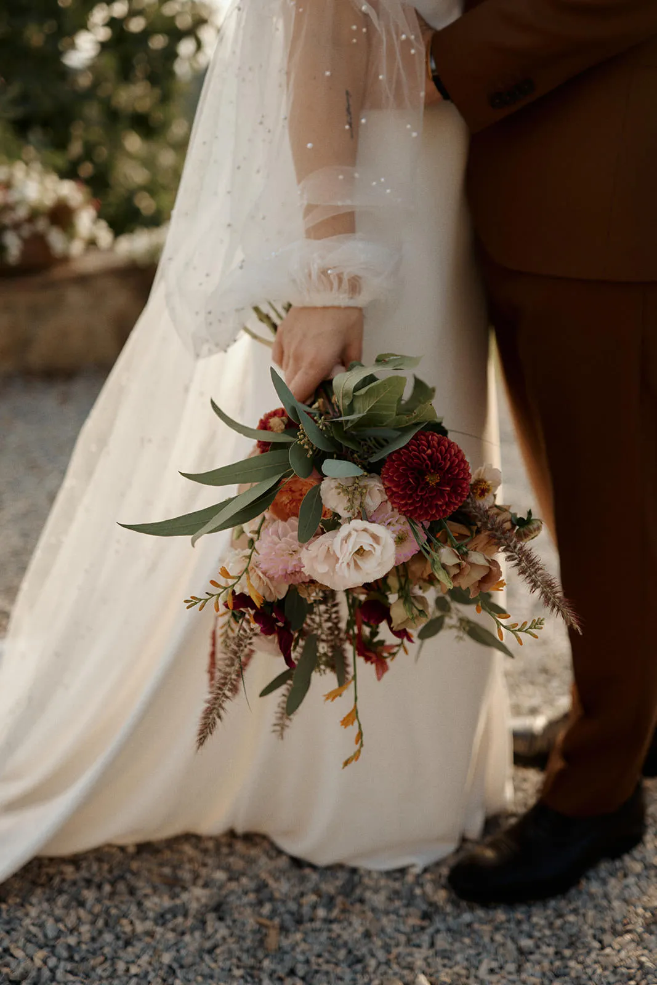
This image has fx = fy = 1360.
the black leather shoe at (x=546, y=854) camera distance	213 centimetres.
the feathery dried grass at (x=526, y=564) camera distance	162 centimetres.
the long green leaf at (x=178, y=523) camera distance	165 centimetres.
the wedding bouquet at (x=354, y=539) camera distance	155 centimetres.
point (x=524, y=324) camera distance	193 centimetres.
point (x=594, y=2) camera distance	172 centimetres.
